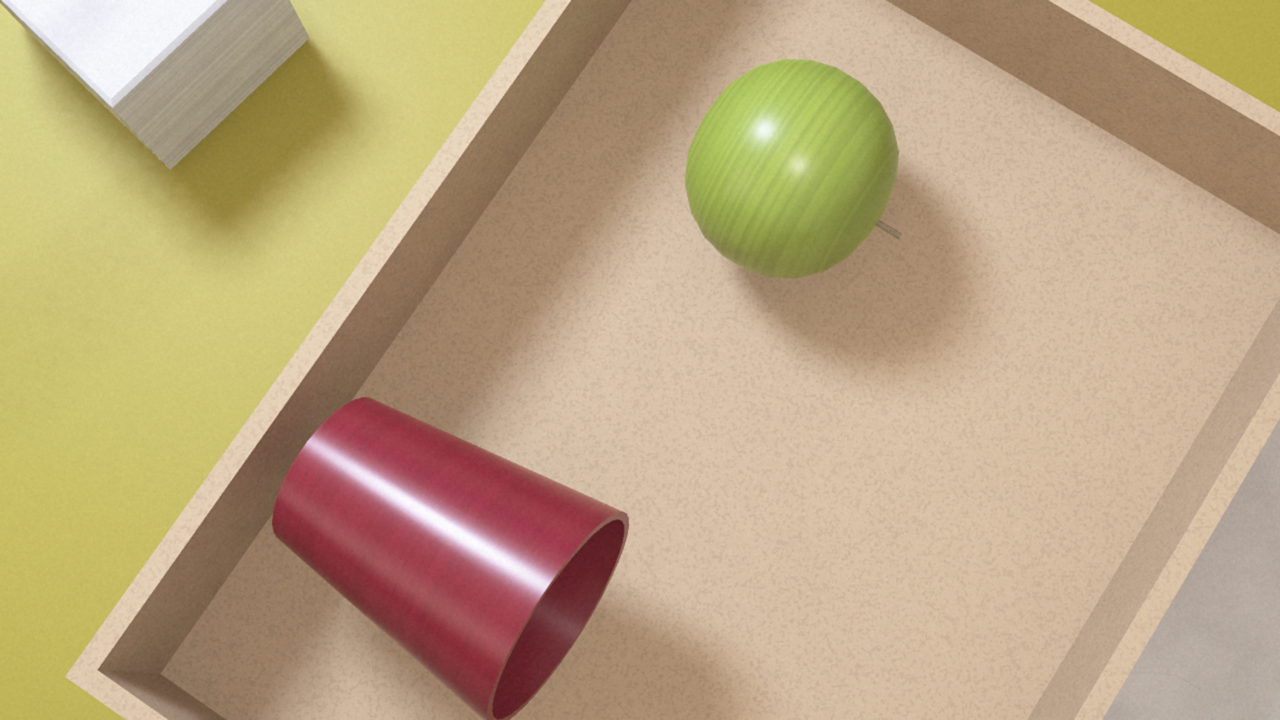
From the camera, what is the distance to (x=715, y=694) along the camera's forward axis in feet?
2.066

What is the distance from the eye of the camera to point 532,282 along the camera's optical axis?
0.663 meters

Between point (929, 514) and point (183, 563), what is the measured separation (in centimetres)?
27.9

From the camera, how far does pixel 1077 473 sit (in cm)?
64.4

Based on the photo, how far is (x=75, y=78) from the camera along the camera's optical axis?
68.9cm

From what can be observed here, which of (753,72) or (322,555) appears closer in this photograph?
(322,555)

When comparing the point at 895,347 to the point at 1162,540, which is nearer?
the point at 1162,540

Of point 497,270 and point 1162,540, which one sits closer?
point 1162,540

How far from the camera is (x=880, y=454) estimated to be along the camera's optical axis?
647mm

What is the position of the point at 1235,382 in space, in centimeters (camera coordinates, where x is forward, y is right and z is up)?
(63.9, 22.9, -0.9)

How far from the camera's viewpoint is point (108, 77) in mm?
608

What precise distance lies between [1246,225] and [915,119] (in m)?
0.138

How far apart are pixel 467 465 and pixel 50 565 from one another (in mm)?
198

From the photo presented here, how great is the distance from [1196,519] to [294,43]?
397 millimetres

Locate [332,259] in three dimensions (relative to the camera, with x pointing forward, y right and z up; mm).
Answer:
(671, -124, 41)

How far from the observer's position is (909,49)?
68.1cm

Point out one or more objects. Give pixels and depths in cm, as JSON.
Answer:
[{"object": "cup", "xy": [450, 549], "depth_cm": 54.0}]

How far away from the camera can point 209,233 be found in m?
0.674
